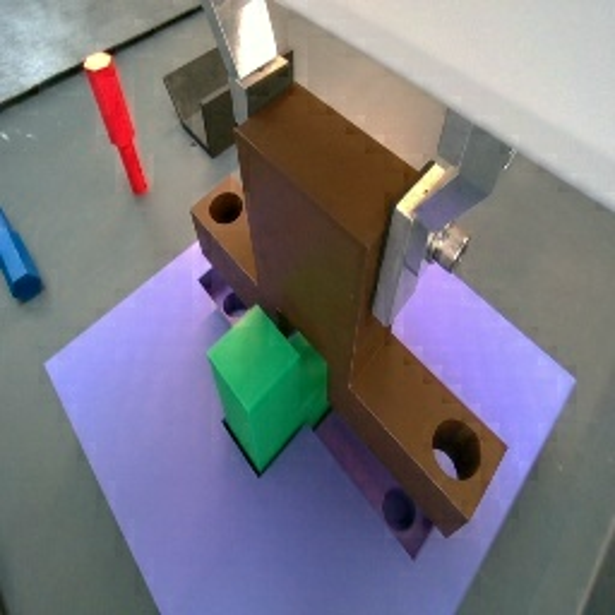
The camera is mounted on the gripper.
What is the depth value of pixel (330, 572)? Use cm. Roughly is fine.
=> Close to 18 centimetres.
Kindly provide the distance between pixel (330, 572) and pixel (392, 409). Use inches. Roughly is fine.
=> 3 inches or so.
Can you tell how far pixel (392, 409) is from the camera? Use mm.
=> The camera is 169 millimetres from pixel (392, 409).
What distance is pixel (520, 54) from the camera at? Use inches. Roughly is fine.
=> The camera is 2 inches from pixel (520, 54).
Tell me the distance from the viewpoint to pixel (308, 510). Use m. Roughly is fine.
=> 0.19 metres, roughly.
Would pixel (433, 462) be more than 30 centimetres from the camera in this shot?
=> Nope
